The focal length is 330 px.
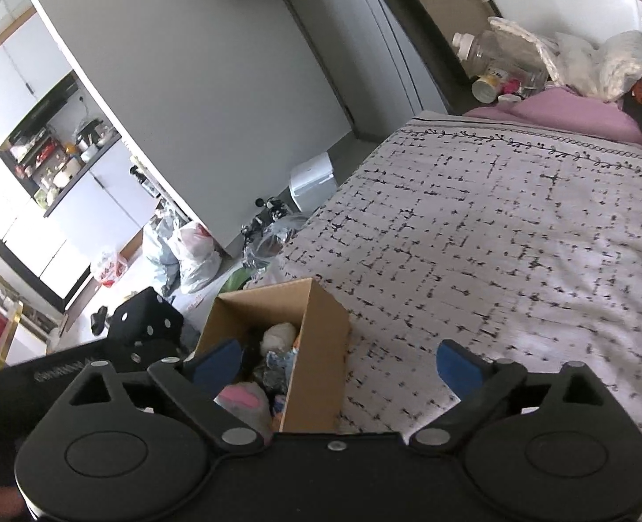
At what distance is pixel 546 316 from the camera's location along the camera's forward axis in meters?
0.273

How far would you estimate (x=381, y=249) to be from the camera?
45.9cm

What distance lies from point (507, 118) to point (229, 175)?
3.787 feet

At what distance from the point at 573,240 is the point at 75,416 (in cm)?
43.4

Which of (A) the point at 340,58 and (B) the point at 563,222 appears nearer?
(B) the point at 563,222

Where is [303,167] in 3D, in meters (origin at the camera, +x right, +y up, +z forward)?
(-0.083, 0.425, 1.462)

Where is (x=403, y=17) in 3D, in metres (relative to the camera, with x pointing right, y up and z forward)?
(0.172, 0.534, 0.559)

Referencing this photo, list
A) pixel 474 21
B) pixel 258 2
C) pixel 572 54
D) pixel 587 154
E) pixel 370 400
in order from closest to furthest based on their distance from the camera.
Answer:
1. pixel 370 400
2. pixel 587 154
3. pixel 572 54
4. pixel 474 21
5. pixel 258 2

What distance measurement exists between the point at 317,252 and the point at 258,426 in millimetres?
287

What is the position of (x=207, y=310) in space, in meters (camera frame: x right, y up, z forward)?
(-0.494, -0.212, 1.365)

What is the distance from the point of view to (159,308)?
124.5 centimetres

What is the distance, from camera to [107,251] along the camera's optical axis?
6.882ft

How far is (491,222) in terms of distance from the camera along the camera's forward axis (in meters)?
0.389

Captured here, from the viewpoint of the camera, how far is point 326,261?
0.489 meters

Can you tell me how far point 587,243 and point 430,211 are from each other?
0.227 m

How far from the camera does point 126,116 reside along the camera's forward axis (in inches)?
40.32

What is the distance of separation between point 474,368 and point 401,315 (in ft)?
0.936

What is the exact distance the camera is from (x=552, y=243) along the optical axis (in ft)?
1.049

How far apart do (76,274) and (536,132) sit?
3286 mm

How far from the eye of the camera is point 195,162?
1.270 meters

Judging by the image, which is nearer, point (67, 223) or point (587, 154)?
point (587, 154)

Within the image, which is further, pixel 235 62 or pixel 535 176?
pixel 235 62

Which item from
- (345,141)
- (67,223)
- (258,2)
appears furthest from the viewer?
(67,223)
